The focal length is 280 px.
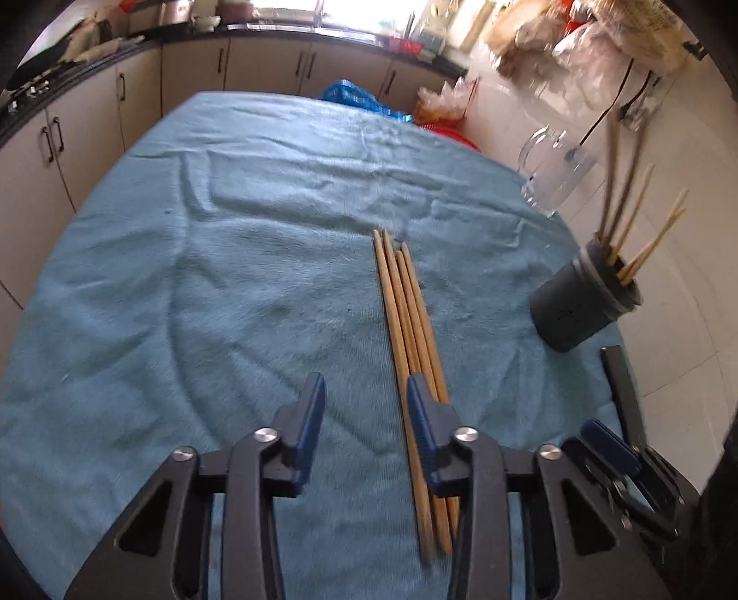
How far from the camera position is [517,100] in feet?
2.170

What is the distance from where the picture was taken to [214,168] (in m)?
0.217

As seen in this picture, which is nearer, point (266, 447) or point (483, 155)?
point (266, 447)

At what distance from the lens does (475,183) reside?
362mm

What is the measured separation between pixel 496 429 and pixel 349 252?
16.8cm

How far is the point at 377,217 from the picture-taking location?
243mm

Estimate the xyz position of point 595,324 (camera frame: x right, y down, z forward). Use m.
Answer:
(0.206, 0.015, 0.193)

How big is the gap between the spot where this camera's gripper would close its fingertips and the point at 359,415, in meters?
0.031

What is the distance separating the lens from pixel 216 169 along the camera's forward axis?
216 mm

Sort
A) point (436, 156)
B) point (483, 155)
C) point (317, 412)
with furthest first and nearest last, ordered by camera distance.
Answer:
point (483, 155)
point (436, 156)
point (317, 412)

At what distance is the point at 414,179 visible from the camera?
0.304 metres

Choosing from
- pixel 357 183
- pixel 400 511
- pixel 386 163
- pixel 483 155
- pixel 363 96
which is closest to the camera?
pixel 400 511

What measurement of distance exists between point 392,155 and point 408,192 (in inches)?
3.25

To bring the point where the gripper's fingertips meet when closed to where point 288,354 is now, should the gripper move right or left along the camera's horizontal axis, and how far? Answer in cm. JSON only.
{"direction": "left", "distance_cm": 4.4}

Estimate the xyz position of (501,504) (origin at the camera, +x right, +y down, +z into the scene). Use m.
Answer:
(0.031, 0.045, 0.048)

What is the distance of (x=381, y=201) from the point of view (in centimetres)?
25.8

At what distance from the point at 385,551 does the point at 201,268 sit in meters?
0.202

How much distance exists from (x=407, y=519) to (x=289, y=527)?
6.4cm

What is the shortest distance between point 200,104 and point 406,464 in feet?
1.620

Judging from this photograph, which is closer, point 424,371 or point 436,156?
point 424,371

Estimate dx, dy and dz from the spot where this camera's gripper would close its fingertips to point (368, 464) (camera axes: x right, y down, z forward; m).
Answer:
(0.001, 0.049, 0.005)

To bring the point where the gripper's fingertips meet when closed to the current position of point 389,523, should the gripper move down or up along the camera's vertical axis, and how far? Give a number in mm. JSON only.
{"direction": "down", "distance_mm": 81}

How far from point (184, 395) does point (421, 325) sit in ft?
0.506

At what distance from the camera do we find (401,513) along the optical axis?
4.91 inches

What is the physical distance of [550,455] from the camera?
6.3 centimetres

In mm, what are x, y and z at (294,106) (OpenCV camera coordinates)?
(-108, -301, 337)

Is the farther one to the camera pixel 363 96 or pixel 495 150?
pixel 495 150
